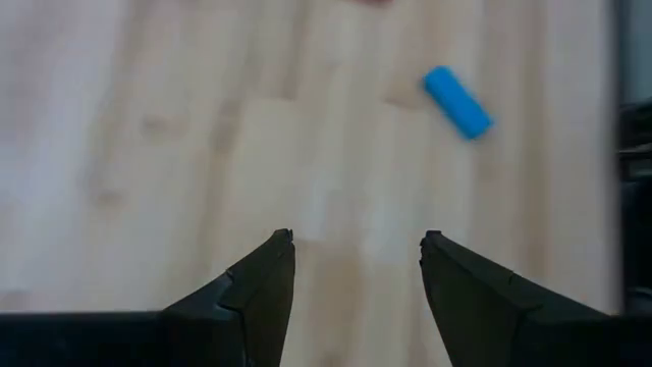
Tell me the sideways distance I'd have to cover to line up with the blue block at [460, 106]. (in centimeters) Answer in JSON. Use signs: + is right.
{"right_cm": 11.4}
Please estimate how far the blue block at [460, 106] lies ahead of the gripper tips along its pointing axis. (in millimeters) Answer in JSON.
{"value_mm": 221}
